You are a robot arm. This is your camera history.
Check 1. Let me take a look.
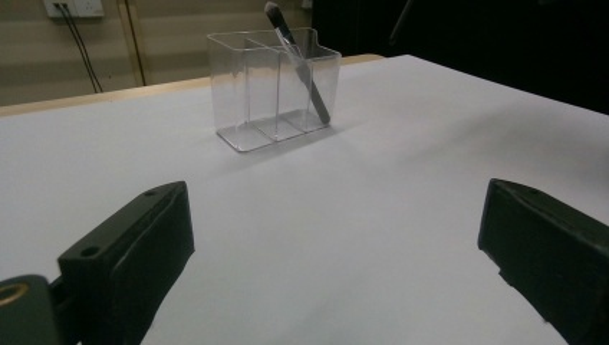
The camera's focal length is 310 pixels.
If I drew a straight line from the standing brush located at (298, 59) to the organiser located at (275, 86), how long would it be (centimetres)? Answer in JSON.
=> {"result_cm": 3}
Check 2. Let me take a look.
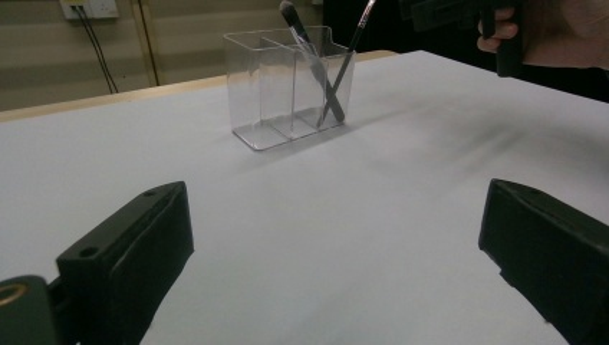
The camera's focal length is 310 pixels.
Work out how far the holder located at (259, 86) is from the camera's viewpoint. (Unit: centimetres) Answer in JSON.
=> {"result_cm": 28}
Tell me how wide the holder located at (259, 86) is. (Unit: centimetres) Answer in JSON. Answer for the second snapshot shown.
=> {"result_cm": 13}
